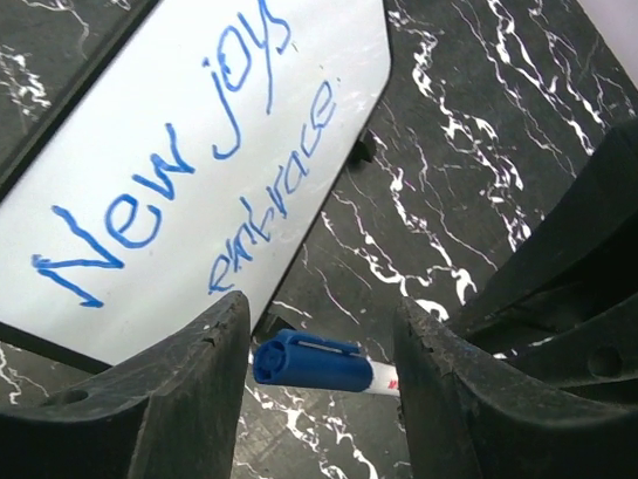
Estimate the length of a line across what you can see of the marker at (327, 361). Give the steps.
Actual span ≈ 1.3 cm
Edges: (325, 388), (329, 341)
Apparent span = √((329 − 325)² + (388 − 341)²) = 47 px
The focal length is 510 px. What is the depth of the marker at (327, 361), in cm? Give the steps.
Distance from the camera = focal length × actual span ÷ apparent span = 510 × 1.3 ÷ 47 = 14.1 cm
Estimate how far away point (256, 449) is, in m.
0.347
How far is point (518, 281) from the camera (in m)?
0.155
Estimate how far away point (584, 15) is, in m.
0.553
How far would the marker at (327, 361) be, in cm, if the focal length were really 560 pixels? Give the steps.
Distance from the camera = focal length × actual span ÷ apparent span = 560 × 1.3 ÷ 47 = 15.5 cm
